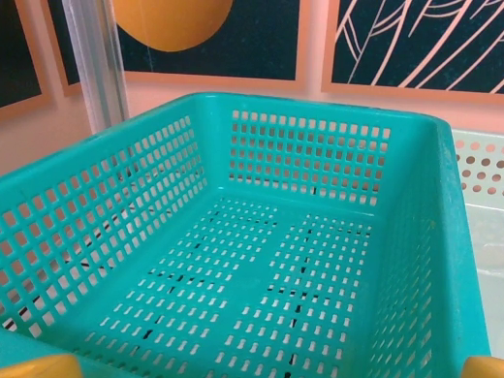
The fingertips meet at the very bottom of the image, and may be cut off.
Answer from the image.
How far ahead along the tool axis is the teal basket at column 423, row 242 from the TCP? 12.5 cm
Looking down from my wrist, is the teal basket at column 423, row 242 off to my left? no
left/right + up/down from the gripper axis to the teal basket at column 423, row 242 8.8 cm right; 2.9 cm down
